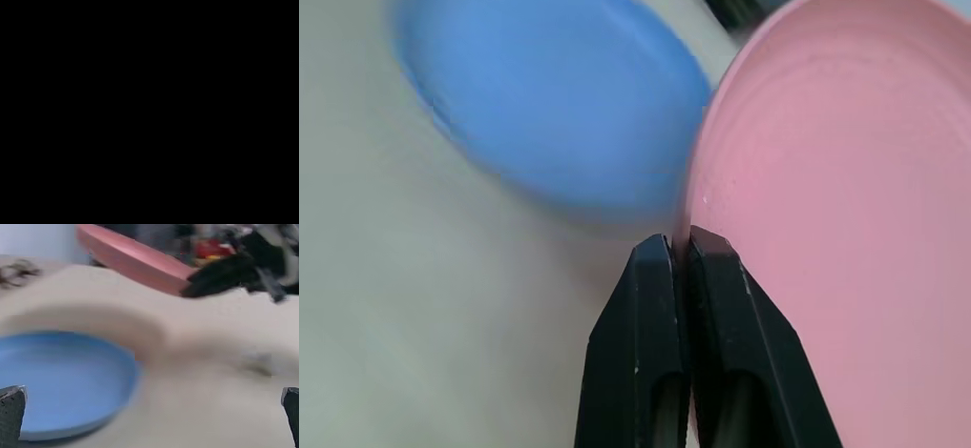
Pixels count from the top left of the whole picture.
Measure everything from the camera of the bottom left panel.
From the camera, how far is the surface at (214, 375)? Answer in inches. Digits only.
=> 16.7
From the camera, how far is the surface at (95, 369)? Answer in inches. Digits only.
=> 15.8
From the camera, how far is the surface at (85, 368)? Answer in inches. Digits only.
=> 15.8
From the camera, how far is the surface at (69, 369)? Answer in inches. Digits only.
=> 15.7
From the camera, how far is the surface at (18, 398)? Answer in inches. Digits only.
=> 3.6
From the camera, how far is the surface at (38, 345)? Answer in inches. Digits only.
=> 17.0
